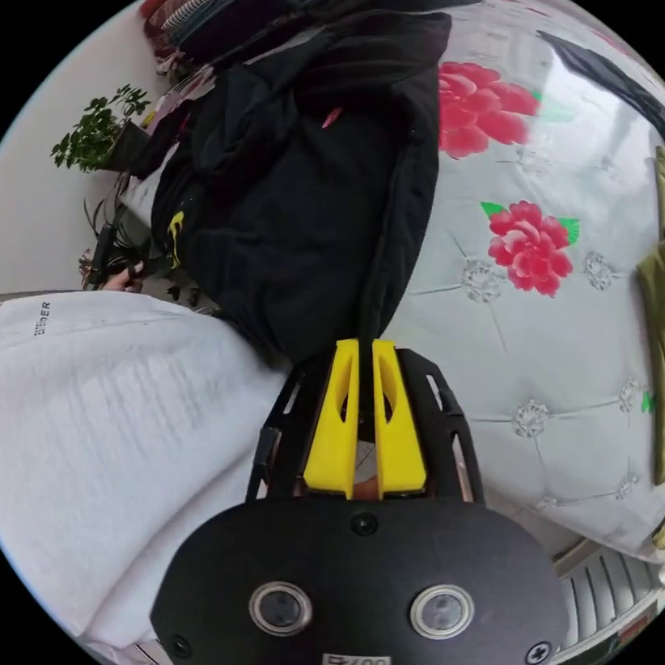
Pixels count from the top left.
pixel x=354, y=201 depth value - 18.8 centimetres.
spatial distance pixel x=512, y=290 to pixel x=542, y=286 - 2.7 centimetres.
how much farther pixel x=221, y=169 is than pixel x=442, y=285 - 5.2 centimetres.
